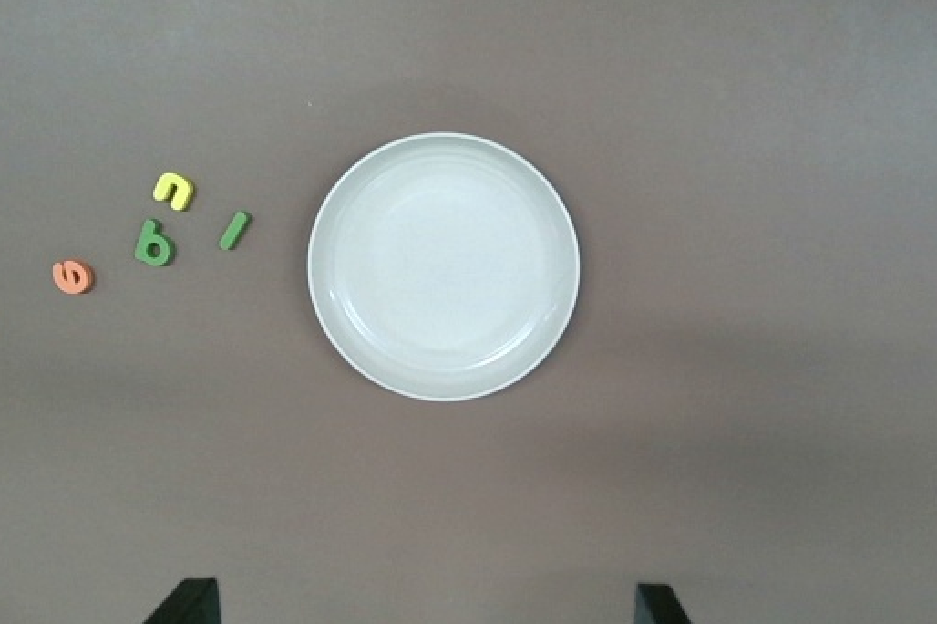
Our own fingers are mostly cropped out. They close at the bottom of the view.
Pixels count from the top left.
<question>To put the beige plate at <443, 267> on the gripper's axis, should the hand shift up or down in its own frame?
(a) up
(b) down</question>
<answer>a</answer>
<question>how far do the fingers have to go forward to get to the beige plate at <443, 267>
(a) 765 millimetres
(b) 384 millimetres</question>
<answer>b</answer>
